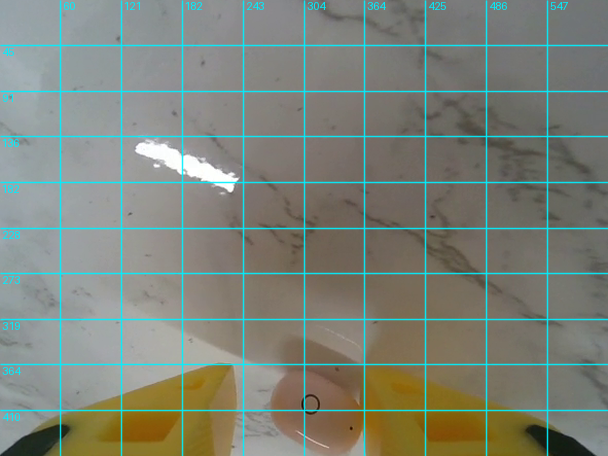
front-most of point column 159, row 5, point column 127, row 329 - Point column 159, row 5.
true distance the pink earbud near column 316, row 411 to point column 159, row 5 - 0.085 metres.
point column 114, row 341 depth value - 0.108 metres.
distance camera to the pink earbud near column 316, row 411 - 0.090 metres.
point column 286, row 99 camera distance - 0.067 metres.
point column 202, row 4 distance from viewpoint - 0.062 metres.
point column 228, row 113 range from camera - 0.070 metres.
